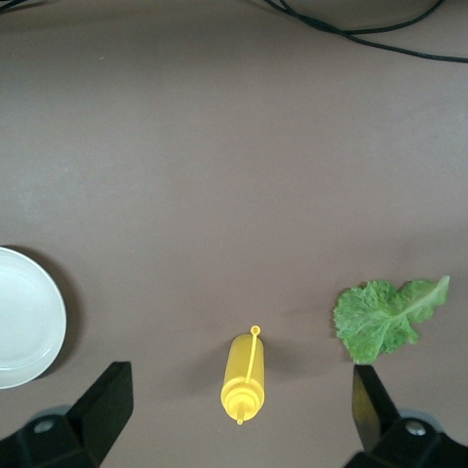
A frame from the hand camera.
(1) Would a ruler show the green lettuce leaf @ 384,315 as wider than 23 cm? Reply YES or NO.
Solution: NO
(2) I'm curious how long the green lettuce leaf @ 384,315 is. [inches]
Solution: 6.7 in
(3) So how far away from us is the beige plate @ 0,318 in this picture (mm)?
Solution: 524 mm
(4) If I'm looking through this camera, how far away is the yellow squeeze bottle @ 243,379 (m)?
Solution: 0.415 m
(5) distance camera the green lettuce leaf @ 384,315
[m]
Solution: 0.530 m
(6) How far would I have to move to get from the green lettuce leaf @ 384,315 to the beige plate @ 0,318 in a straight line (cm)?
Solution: 53.9 cm
